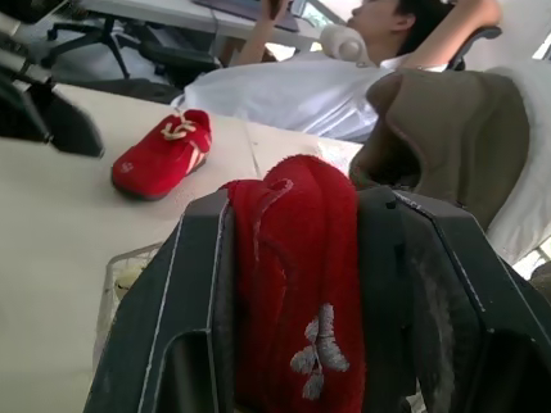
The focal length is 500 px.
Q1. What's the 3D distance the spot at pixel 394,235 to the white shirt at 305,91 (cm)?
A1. approx 99.5 cm

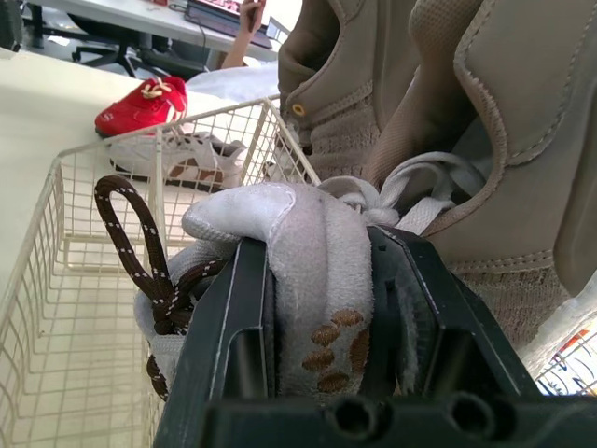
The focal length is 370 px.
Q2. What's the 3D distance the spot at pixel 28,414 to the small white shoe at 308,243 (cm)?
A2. approx 25.6 cm

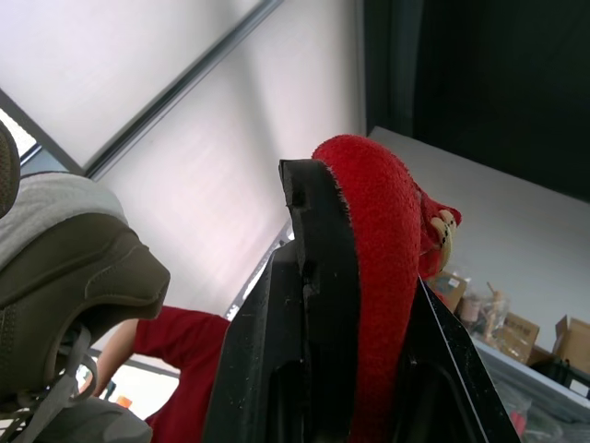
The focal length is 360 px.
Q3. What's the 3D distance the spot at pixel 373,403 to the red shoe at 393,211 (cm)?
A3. approx 3.3 cm

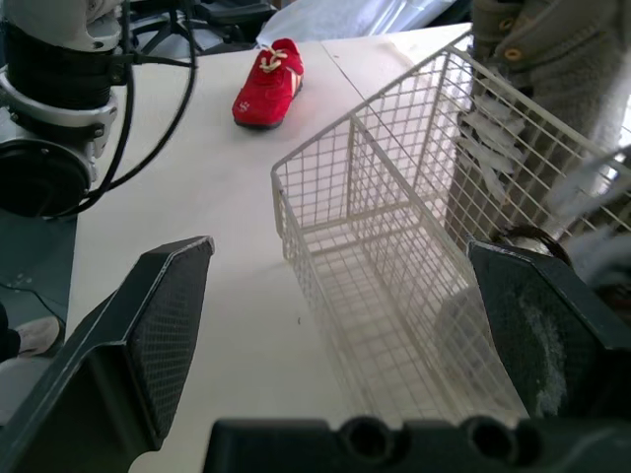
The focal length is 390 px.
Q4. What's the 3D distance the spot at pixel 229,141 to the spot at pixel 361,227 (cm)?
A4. approx 22.5 cm

